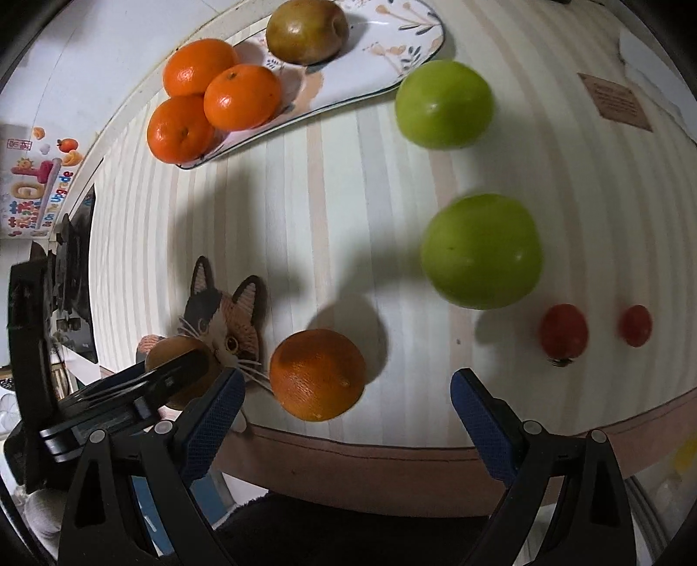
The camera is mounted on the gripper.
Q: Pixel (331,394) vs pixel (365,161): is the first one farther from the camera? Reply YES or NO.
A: NO
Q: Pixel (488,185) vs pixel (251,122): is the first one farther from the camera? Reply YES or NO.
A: NO
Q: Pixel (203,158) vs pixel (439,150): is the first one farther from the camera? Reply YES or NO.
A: YES
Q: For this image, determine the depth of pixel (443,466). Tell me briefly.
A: Approximately 157 mm.
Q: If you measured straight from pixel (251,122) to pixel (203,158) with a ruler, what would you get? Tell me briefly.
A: Approximately 63 mm.
